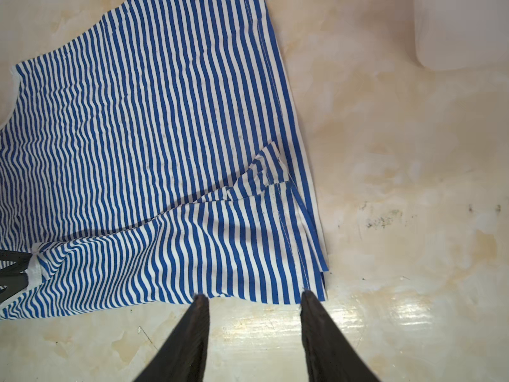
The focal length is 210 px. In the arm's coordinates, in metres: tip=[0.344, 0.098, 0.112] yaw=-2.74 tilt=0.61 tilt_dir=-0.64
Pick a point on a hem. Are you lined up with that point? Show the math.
Hem: pixel (287, 231)
Going straight down, the gripper lands at: (289, 250)
Error right in the image ≈ -0.001 m
Error up in the image ≈ 0.015 m
Image right, in the arm's axes = (cos(yaw), sin(yaw)) = (cos(-2.74), sin(-2.74)) = (-0.920, -0.391)
Image up, in the arm's axes = (-sin(yaw), cos(yaw)) = (0.391, -0.920)
Move = error right × image right + error up × image up = -0.001 × (-0.920, -0.391) + 0.015 × (0.391, -0.920) = (0.007, -0.013) m
Goal = tip + move = (0.344, 0.098) + (0.007, -0.013) = (0.351, 0.085) m
Length of the move = √(0.007² + (-0.013)²) = 0.015 m
Lined up (within 0.02 m)? 0.015 < 0.02, so yes
